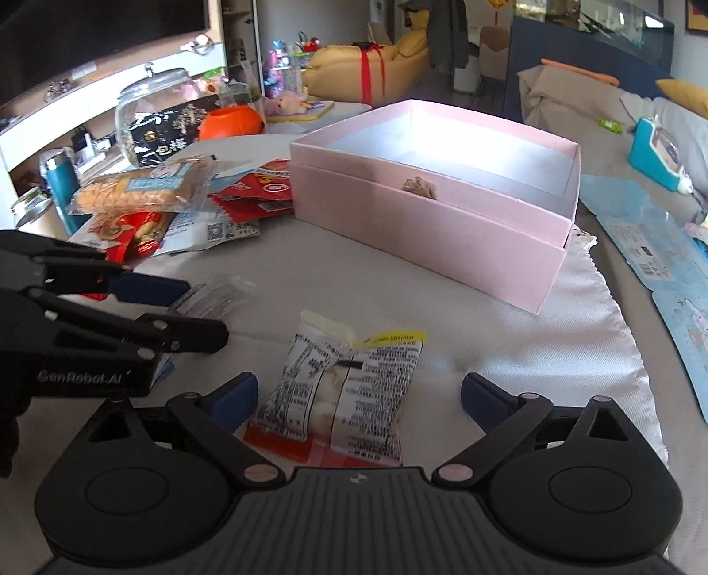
(1) Next: point (344,185) or the white printed snack packet at pixel (345,389), which is closer to the camera? (Use 'None' if it's out of view.)
Solution: The white printed snack packet at pixel (345,389)
(2) Let me know the depth of point (429,465).
Solution: Roughly 0.124 m
